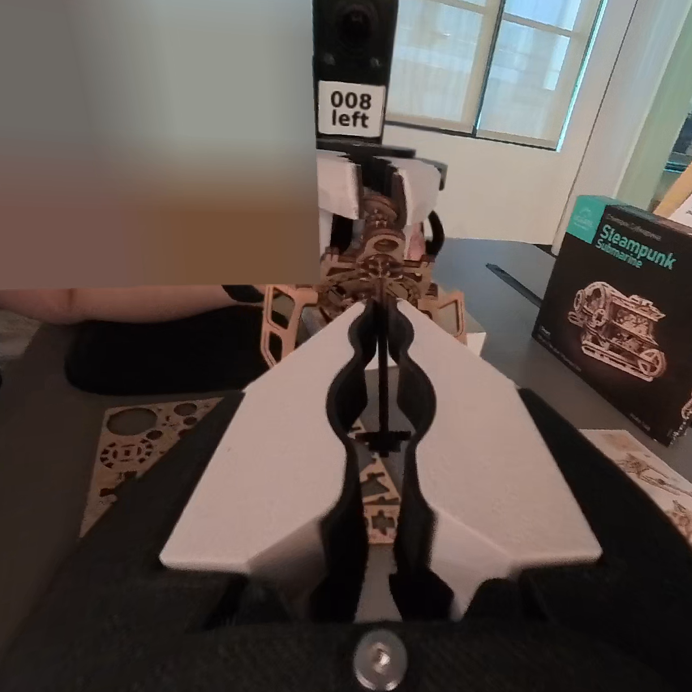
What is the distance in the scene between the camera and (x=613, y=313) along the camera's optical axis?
1.359 ft

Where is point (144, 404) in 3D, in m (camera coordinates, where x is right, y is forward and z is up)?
(-0.150, 0.364, -0.045)

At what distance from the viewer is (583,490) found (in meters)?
0.071

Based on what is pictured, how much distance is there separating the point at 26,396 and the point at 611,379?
49.6cm

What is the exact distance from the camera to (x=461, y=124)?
3009 mm

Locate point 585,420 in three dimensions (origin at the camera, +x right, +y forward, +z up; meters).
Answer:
(0.224, 0.401, -0.070)

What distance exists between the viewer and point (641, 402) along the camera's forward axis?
0.394m

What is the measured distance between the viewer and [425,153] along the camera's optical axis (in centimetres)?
298.5

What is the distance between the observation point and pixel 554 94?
3.042 m

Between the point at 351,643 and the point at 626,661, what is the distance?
3.0 centimetres

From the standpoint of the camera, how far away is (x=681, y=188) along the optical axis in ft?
1.469

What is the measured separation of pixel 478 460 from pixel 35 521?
0.929ft

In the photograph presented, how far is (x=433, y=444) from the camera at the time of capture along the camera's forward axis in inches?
3.22

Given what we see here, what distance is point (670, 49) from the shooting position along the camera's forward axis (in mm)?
2563

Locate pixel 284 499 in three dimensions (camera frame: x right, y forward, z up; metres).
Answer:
(-0.009, 0.074, -0.025)

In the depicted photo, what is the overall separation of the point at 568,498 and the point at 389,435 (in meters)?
0.094
